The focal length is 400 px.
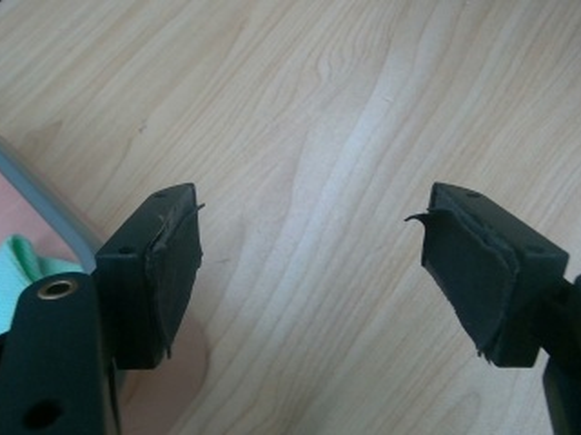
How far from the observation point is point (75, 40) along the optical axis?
1.006 feet

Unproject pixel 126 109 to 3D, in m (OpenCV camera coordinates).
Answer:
(-0.110, -0.072, 0.261)

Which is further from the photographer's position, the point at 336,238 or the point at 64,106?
the point at 64,106

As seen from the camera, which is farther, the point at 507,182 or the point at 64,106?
the point at 64,106

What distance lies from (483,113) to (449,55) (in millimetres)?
43

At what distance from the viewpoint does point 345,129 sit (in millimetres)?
215

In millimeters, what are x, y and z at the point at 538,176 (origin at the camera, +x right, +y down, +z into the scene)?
(114, -19, 181)

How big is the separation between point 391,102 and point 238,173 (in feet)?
0.30

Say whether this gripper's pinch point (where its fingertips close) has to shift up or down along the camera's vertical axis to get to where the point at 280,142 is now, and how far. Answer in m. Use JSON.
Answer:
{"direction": "up", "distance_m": 0.044}

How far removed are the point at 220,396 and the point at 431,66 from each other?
0.20 meters

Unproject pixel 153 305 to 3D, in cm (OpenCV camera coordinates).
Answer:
(-2.7, 1.7, 7.6)

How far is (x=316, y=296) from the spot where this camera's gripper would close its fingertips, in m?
0.08

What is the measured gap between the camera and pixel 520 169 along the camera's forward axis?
18.4cm

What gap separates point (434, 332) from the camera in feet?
0.54

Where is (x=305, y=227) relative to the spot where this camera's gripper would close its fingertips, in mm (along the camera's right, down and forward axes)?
(-1, 3, 85)

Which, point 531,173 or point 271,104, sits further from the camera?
point 271,104

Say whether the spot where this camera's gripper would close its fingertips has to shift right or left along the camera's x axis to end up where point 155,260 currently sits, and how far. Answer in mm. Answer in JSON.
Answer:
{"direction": "left", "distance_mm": 35}

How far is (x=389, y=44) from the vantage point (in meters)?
0.23

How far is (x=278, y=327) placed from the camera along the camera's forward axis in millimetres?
180

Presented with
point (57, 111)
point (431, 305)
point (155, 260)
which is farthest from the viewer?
point (57, 111)

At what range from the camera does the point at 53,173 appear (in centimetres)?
25.2

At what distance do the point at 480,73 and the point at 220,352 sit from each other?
0.20 m

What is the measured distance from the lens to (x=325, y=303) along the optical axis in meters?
0.18

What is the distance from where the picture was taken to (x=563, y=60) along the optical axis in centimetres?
20.3

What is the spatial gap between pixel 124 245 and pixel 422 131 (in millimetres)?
170

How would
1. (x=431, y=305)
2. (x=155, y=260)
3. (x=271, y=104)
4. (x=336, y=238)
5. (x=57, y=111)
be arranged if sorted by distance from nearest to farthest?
(x=155, y=260) → (x=431, y=305) → (x=336, y=238) → (x=271, y=104) → (x=57, y=111)

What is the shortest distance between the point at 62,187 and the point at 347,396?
20.9cm
